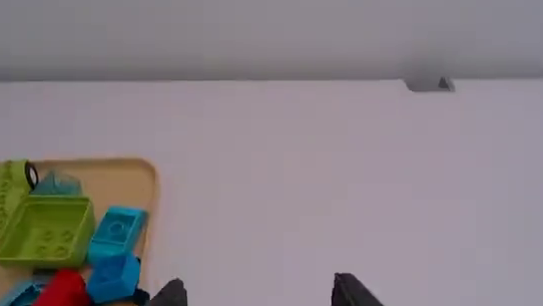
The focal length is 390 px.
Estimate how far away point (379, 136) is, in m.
0.473
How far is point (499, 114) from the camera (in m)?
0.506
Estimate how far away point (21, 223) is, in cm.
33.3
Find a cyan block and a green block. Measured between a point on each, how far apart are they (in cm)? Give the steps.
Cyan block: at (116, 234), depth: about 34.4 cm
Green block: at (47, 232), depth: about 33.6 cm
Offset in the image plane: about 5.8 cm
Depth offset = 34.4 - 33.6 = 0.8 cm
Total distance = sqrt(offset in the image plane^2 + depth offset^2) = sqrt(5.8^2 + 0.8^2) = 5.9 cm
